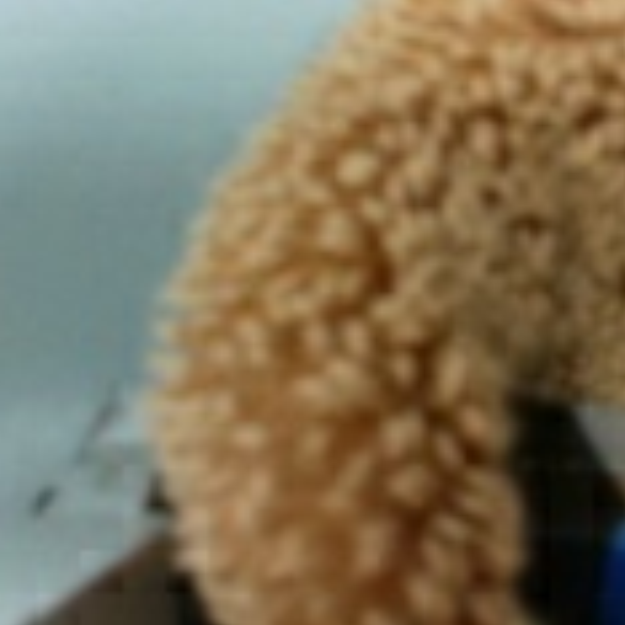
(1) Checking: how far is point [45, 184] from my camera right now?
[A] 24mm
[B] 52mm
[C] 11mm
Solution: B
(2) What's the distance from my viewpoint to point [88, 307]?
[A] 55mm
[B] 38mm
[C] 27mm
Solution: A
(3) How far from the camera would you say point [120, 162] is?
[A] 30mm
[B] 51mm
Solution: B
(4) In this picture, how far from the camera is point [56, 178]?
[A] 12mm
[B] 52mm
[C] 6mm
[D] 25mm
Solution: B
(5) Work out how far point [130, 216] is from the camera's viewpoint.
[A] 29mm
[B] 16mm
[C] 52mm
[D] 9mm
Solution: C
(6) distance camera point [50, 50]
[A] 162mm
[B] 28mm
[C] 90mm
[D] 50mm
Solution: D
(7) Please report the distance between the lens and point [216, 82].
[A] 91mm
[B] 166mm
[C] 50mm
Solution: C
